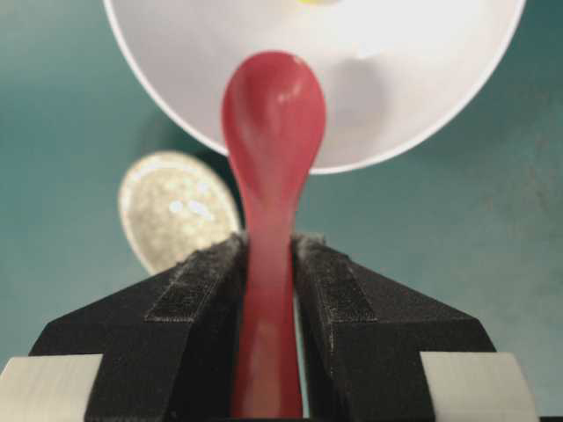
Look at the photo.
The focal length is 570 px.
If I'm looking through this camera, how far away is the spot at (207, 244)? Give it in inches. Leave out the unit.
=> 12.2
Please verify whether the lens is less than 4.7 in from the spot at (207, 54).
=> No
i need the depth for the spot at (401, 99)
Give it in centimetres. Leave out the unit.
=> 23.0
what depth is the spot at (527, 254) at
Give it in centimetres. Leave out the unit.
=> 28.7
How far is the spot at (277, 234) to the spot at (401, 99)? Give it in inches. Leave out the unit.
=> 3.9
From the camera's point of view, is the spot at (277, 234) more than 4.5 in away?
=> Yes
